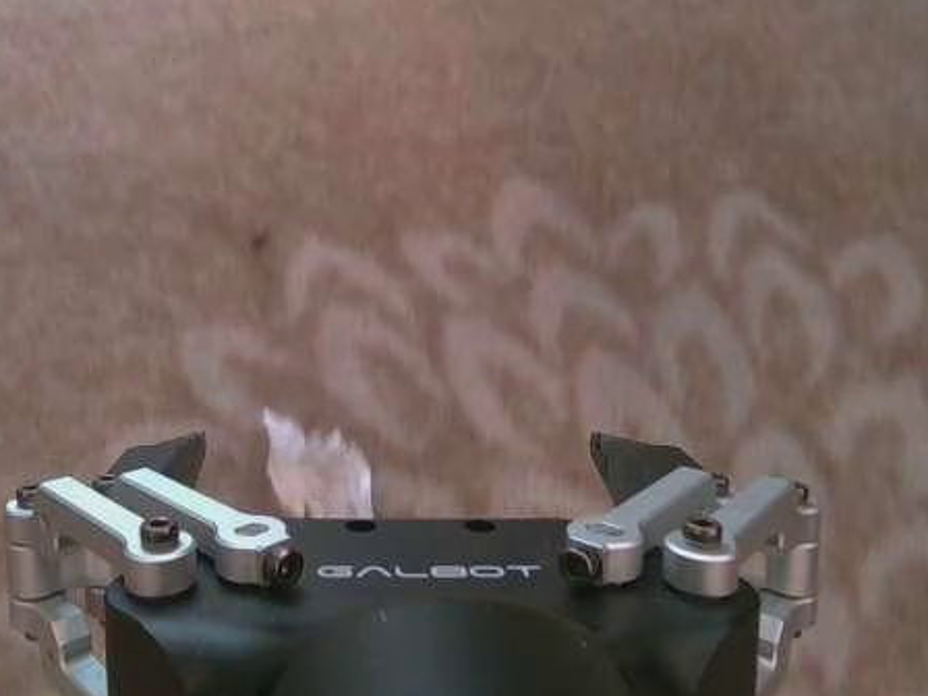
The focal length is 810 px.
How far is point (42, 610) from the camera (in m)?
0.154
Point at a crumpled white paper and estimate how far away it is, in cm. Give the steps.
Location: (313, 467)
Edges: (266, 462), (369, 462)
Size in pixels = 369 - 266 = 103 px
Actual size ≈ 3.5 cm
Distance from the camera = focal length * actual size / size in pixels = 810 * 3.5 / 103 = 27.5 cm
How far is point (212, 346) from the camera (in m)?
0.299
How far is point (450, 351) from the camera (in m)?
0.304
